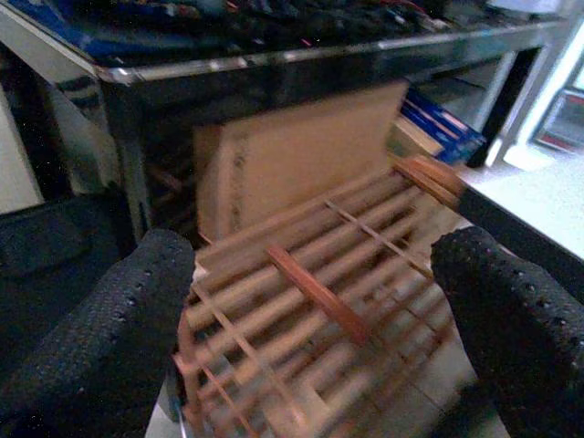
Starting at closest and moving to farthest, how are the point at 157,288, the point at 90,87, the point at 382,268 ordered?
the point at 157,288
the point at 90,87
the point at 382,268

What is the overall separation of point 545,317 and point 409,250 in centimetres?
50.1

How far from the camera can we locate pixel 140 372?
0.226 ft

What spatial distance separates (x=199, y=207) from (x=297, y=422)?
0.977ft

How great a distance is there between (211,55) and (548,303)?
0.405 m

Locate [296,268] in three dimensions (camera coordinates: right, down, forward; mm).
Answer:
(2, 70, 462)

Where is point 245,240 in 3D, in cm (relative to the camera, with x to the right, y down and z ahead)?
(-6.5, 3.8, 50.2)

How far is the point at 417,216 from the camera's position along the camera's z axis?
587mm

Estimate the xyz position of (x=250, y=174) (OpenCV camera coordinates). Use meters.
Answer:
(-0.065, -0.056, 0.554)

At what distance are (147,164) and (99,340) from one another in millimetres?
381

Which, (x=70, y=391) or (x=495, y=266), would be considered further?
(x=495, y=266)

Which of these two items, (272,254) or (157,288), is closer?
(157,288)

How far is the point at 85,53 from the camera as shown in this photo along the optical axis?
363 millimetres

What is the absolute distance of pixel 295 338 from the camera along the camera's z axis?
0.399m

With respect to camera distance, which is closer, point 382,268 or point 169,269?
point 169,269

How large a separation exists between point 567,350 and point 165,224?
469 mm

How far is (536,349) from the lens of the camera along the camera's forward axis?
65mm

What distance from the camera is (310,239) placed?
54.3 cm

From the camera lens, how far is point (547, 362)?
0.063 meters

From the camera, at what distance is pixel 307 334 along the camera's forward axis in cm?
40.6

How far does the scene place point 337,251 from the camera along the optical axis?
1.701 feet

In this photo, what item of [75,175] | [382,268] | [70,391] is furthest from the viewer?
[75,175]
